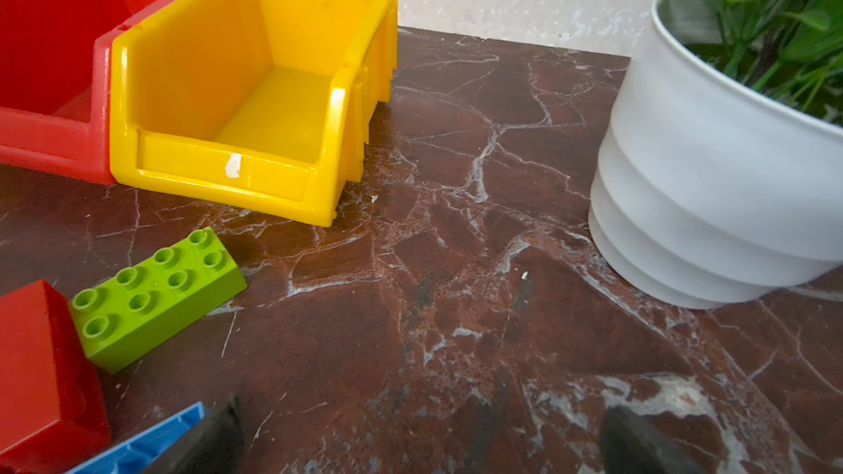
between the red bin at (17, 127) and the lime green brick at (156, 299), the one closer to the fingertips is the lime green brick.
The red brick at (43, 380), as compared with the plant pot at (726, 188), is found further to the left in the image.
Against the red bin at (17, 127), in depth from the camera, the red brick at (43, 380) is closer.
